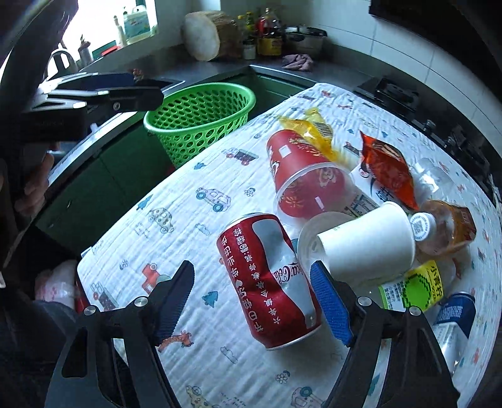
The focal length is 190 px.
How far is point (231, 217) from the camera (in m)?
0.233
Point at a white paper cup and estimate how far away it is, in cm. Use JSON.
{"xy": [370, 247], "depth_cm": 13.7}
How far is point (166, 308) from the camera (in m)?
0.073
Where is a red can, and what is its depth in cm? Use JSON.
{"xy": [281, 309], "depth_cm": 12.2}
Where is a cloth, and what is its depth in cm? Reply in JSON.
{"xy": [295, 61], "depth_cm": 61.8}
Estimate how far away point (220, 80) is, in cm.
60.8
